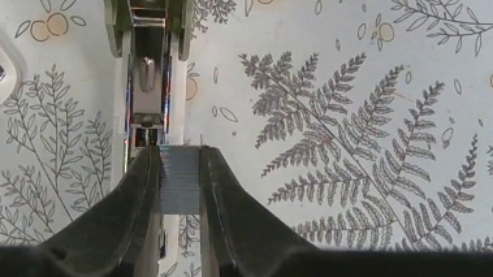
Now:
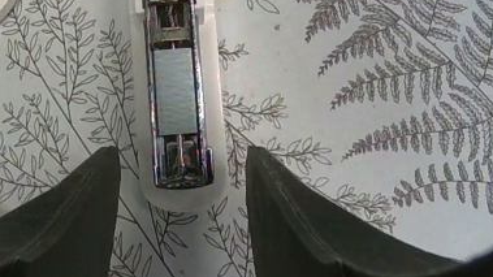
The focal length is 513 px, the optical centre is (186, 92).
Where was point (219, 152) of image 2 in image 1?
[172, 231]
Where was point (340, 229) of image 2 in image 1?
on the gripper
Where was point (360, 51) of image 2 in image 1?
[298, 160]
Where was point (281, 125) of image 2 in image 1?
hidden
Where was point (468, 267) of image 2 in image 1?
on the gripper
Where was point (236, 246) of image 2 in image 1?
out of view
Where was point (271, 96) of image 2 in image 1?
hidden
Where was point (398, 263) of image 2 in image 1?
on the gripper
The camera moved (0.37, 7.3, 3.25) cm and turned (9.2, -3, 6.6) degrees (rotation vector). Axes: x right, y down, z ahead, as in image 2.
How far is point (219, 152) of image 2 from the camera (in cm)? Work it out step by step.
Match in image 1: (172, 231)
Lens distortion: small
Without the rotation = (172, 231) rotated by (-9.2, 3, -6.6) degrees = (221, 323)
Disparity in y = 323 - 152 = 171 px
Pixels from centre = 323 - 92 = 231 px
Depth = (focal length * move down - pixels from centre * move ahead) / disparity = (513 * 7.3 - 231 * 3.25) / 171 = (3744.9 - 750.75) / 171 = 2994.15 / 171 = 17.5 cm
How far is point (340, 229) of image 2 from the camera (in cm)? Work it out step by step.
Match in image 1: it moves with the camera, so can't triangulate
Depth by eye ≈ 8.5 cm
